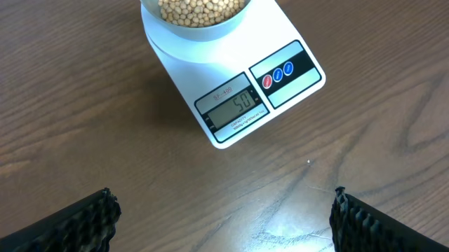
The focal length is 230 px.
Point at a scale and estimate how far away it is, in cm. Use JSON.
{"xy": [243, 74], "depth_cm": 25.6}
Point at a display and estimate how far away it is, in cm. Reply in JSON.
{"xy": [240, 102], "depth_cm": 25.5}
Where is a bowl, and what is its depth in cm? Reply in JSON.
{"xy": [209, 33], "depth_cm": 21.6}
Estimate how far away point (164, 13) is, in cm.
23.8
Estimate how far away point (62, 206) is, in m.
0.26
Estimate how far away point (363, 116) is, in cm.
26.8
